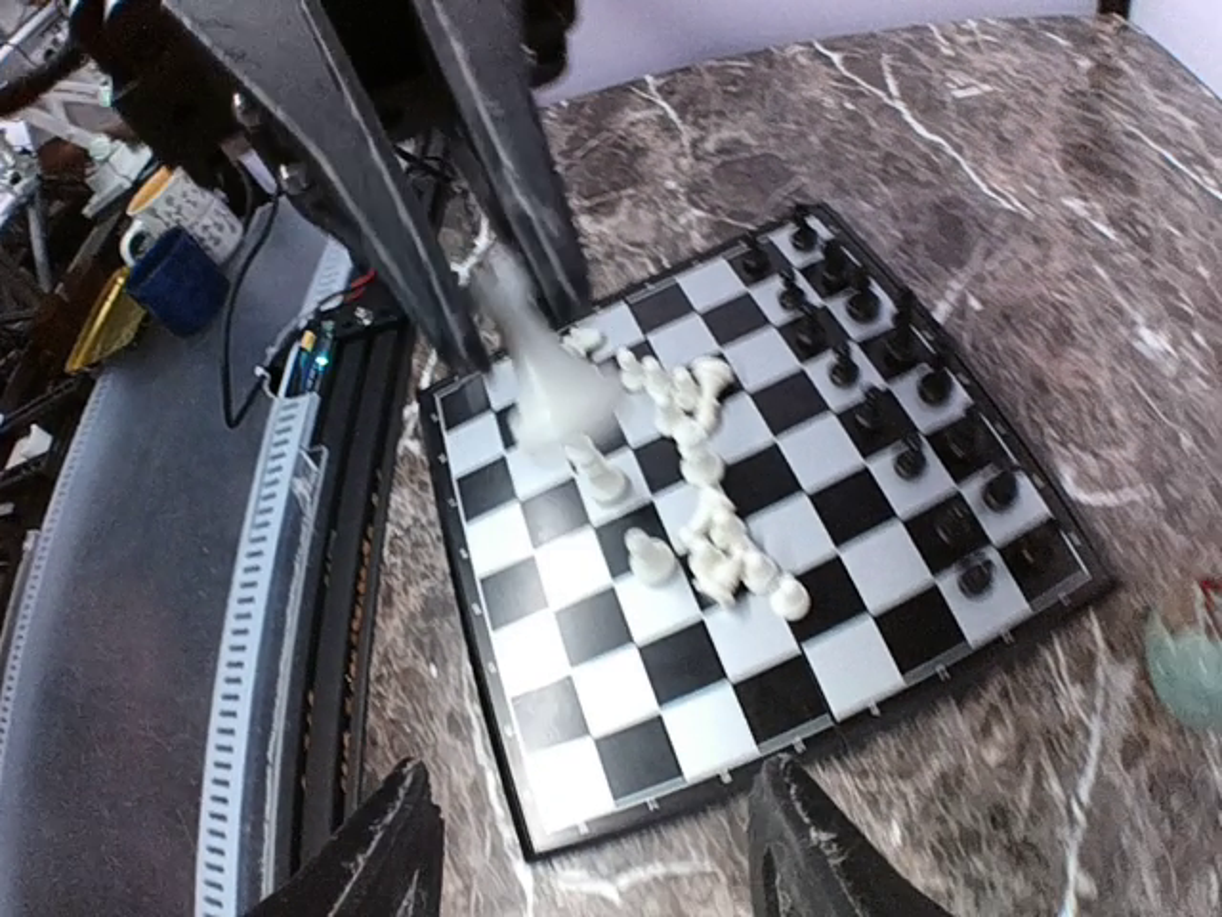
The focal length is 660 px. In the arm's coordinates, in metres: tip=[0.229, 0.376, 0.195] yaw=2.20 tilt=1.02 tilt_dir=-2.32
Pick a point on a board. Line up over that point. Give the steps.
Board: at (638, 702)
Where the gripper would land: (724, 802)
Error right in the picture ≈ -0.034 m
Error up in the picture ≈ 0.045 m
Picture right, in the arm's axes = (cos(yaw), sin(yaw)) = (cos(2.20), sin(2.20)) = (-0.589, 0.808)
Picture up, in the arm's axes = (-sin(yaw), cos(yaw)) = (-0.808, -0.589)
Move = error right * picture right + error up * picture up = -0.034 * (-0.589, 0.808) + 0.045 * (-0.808, -0.589) = (-0.016, -0.054) m
Goal = tip + move = (0.229, 0.376) + (-0.016, -0.054) = (0.213, 0.322) m
Distance to move = sqrt((-0.016)^2 + (-0.054)^2) = 0.056 m
Lined up already (within 0.02 m)? 0.056 >= 0.02, so no
